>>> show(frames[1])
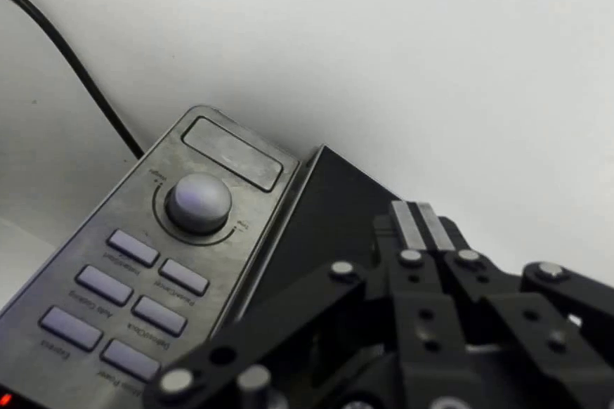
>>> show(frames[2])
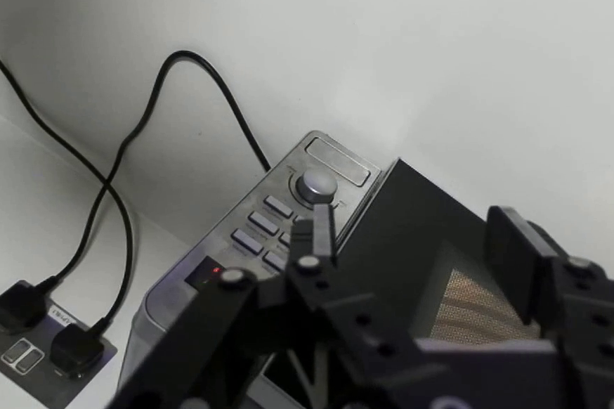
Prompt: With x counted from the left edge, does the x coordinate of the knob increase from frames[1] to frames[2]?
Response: Yes.

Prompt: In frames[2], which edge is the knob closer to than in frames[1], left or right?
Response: Right.

